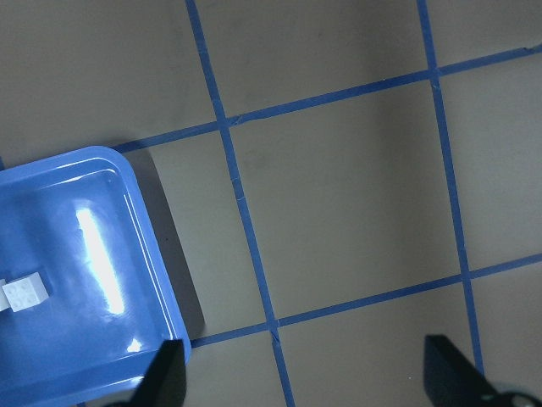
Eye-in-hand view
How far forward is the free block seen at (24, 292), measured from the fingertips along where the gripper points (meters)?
0.257 meters
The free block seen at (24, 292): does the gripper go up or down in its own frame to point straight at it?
Down
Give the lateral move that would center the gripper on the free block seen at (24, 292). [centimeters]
Left by 28.2 centimeters
